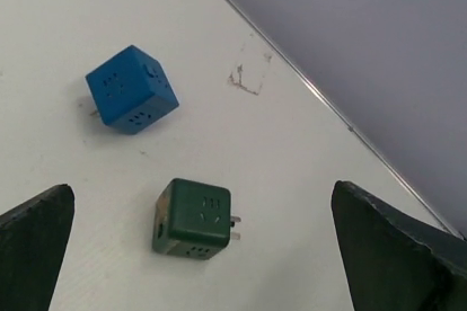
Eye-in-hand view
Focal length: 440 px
Using the usual image convention with the origin at the top-left corner, which has a greater row index: the blue plug located at column 132, row 91 or the dark green cube adapter located at column 194, row 221? the dark green cube adapter
Holding the blue plug located at column 132, row 91 still, which way must the gripper be shifted, right or left as the camera sees it, to end up at the blue plug located at column 132, row 91? left
When listing objects in order starting from the image's right edge, does the blue plug located at column 132, row 91 come before or after the gripper? after
